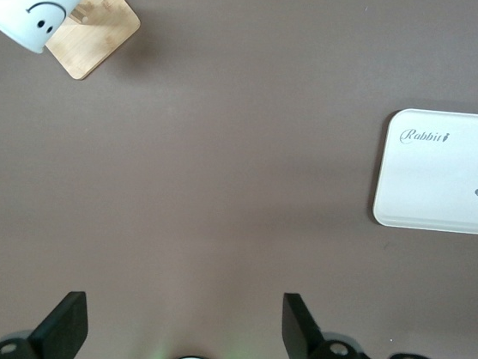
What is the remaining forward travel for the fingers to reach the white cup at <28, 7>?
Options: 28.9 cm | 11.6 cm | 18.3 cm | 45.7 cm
18.3 cm
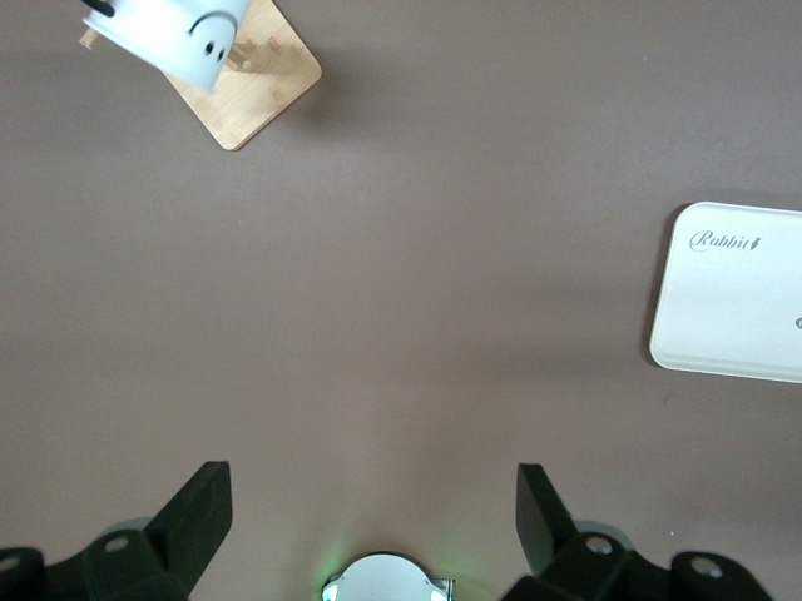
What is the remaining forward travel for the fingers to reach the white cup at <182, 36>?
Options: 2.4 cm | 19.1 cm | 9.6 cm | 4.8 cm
19.1 cm
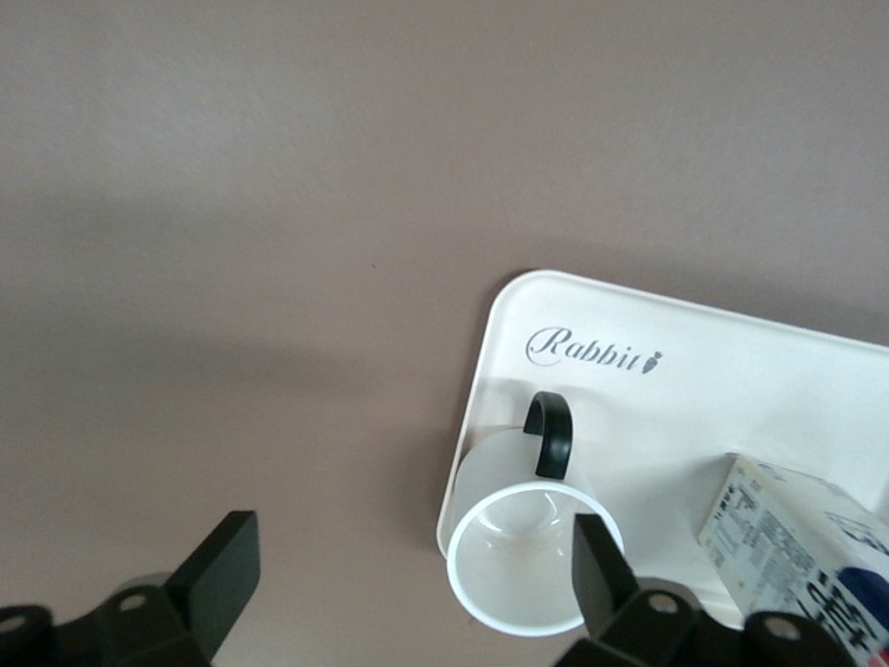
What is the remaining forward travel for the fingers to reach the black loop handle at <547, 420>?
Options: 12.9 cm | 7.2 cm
12.9 cm
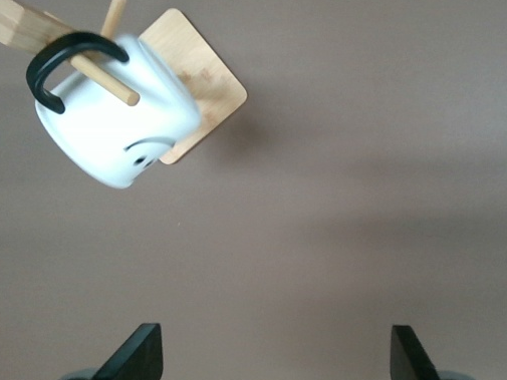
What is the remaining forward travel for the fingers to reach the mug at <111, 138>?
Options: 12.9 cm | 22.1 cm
12.9 cm
